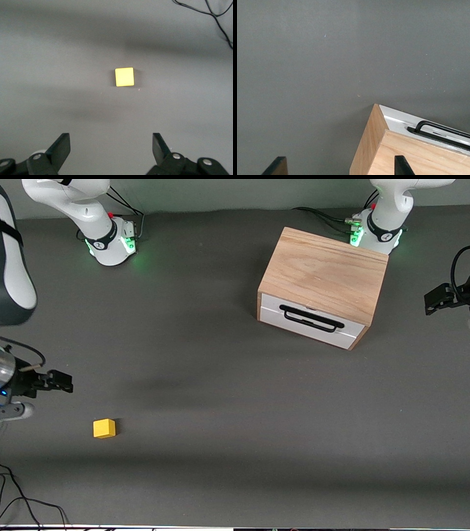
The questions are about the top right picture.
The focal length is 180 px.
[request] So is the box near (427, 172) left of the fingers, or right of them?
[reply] Right
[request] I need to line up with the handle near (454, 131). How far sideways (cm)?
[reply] Right: 25 cm
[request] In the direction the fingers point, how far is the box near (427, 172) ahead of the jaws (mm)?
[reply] 230 mm
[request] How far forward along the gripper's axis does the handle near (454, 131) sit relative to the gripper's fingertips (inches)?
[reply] 10 in
